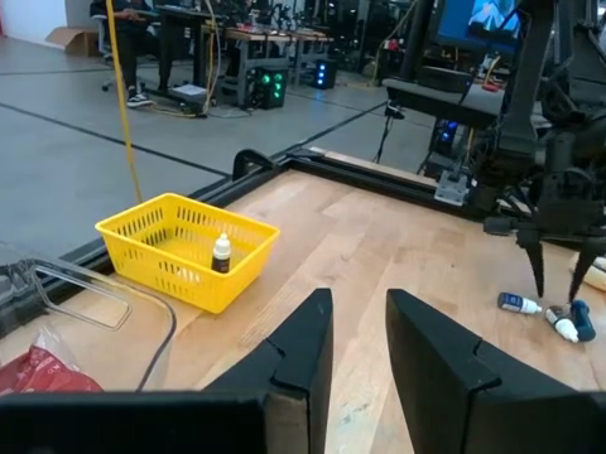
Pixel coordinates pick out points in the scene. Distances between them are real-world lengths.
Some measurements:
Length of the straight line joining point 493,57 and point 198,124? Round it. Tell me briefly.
Approximately 127 inches.
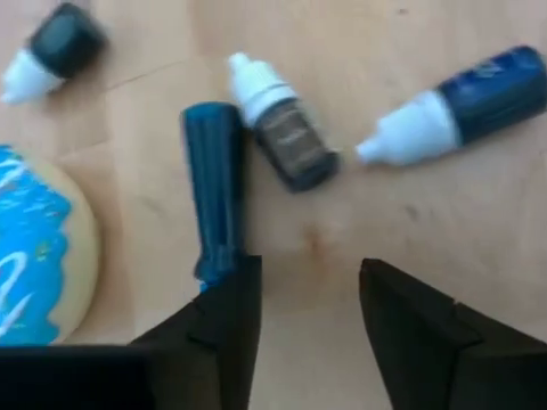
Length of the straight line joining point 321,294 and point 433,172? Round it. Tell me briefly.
Approximately 2 inches.
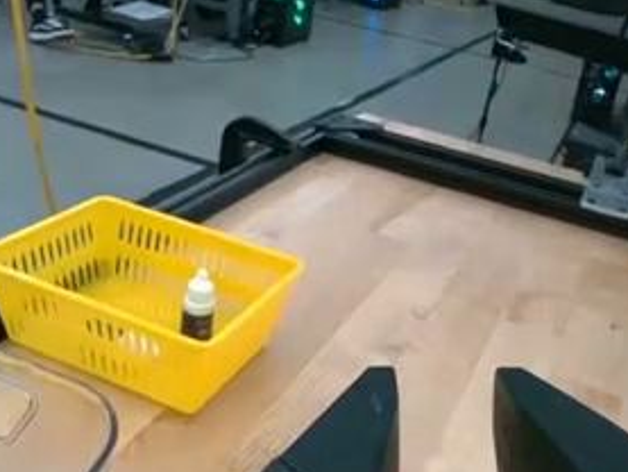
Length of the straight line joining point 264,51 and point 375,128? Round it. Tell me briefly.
Approximately 154 inches.
